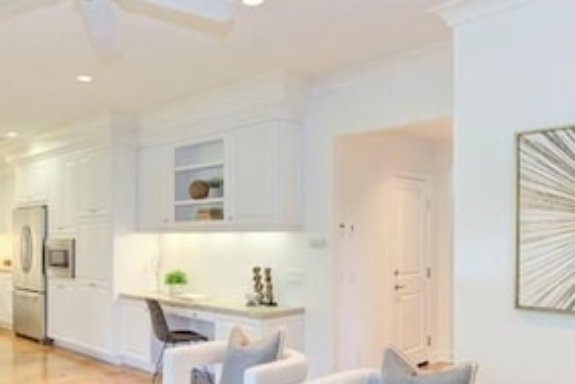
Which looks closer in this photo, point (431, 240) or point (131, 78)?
point (131, 78)

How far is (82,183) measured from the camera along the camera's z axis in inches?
245

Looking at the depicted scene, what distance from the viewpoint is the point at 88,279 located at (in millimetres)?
6071

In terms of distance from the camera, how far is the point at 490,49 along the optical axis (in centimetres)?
346

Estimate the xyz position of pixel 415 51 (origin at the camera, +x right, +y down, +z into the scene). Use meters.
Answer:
(0.84, -0.96, 4.33)

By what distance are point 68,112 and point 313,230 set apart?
2.81 metres

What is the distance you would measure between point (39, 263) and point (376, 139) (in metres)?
4.35

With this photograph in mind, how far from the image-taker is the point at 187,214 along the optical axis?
554 centimetres

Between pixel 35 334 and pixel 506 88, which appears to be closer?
pixel 506 88

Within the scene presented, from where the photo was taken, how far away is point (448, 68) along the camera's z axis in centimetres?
431

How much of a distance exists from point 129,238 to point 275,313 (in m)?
2.11

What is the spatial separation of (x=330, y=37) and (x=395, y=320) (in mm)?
2915

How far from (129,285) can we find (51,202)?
1.70 meters

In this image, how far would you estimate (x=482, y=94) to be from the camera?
348cm

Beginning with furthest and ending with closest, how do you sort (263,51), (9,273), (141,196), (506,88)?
(9,273), (141,196), (263,51), (506,88)

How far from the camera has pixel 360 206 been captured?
522 centimetres

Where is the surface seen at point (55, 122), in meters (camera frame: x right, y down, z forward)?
(-2.61, -0.78, 6.01)

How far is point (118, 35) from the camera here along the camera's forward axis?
11.9 ft

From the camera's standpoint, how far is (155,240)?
20.4ft

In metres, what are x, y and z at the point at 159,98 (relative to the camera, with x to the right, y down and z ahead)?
(-1.24, -0.87, 5.27)

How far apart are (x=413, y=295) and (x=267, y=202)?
6.53 feet

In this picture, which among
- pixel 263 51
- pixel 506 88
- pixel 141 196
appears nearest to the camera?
pixel 506 88

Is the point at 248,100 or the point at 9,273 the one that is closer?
the point at 248,100
